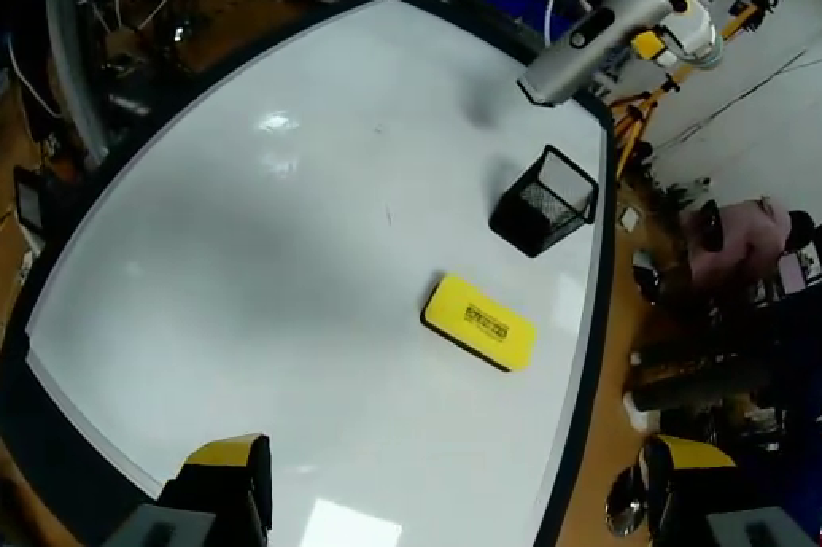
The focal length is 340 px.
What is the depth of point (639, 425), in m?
1.430
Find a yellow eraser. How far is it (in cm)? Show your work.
Location: (460, 312)
Opposite edges: (433, 295), (530, 355)
Size in pixels = √((530 - 433)² + (355 - 295)²) = 114 px
True size ≈ 11.0 cm
Depth = focal length · true size / size in pixels = 340 · 11.0 / 114 = 32.8 cm
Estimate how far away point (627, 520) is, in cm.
120.9
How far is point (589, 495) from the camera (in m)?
1.212
